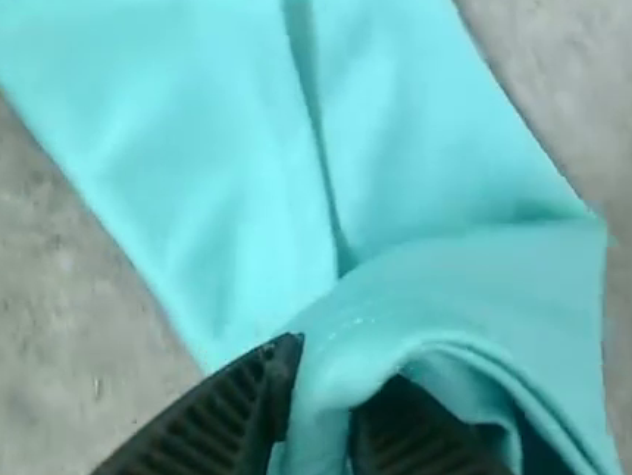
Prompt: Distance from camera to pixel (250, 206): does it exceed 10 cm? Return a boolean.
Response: True

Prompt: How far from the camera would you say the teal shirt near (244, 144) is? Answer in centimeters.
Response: ~21 cm.

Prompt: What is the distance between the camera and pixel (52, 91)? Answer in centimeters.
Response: ~21 cm.

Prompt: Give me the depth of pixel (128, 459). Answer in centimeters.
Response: ~9 cm.

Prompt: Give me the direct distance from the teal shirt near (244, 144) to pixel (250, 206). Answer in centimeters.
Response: ~2 cm.

